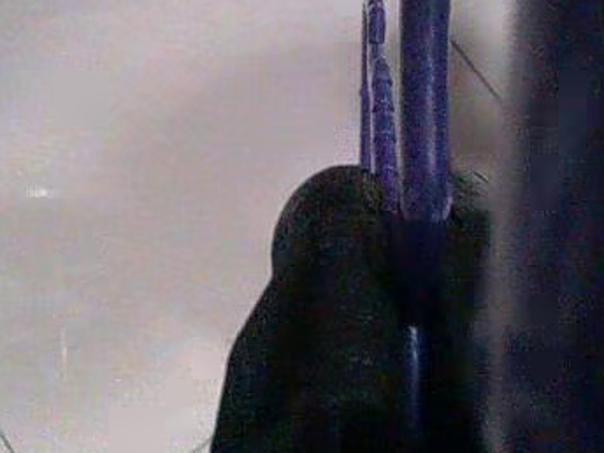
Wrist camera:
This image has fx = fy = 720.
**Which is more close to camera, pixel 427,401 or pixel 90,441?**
Pixel 427,401

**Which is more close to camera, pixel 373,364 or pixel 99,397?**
Pixel 373,364

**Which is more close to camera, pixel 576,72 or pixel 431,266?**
Pixel 431,266

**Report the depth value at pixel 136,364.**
69.1 centimeters

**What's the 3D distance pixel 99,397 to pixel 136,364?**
4.9 centimeters

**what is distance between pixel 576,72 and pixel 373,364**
6.0 centimeters

